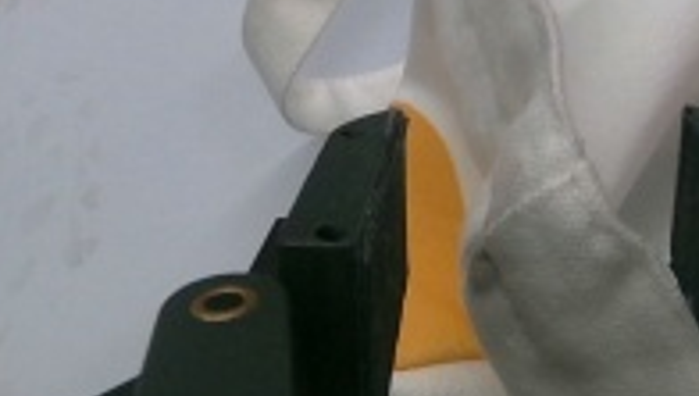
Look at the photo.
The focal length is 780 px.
Q1. Could you estimate how far the point at <119, 176> is from the camera?
A1. 30.3 cm

Q2. How much farther into the scene does the point at <244, 173> lie than the point at <672, 41>?
A2. 11.2 cm

Q3. Range to the point at <123, 319>?
A3. 26.9 cm

Q4. What distance separates the point at <647, 55> from the camera?
A4. 17.3 cm

Q5. How far do you reckon the point at <62, 51> is from the point at <26, 233>?
A5. 9.1 cm

Q6. what's the real distance the point at <119, 176> to the point at <672, 41>
A6. 20.9 cm

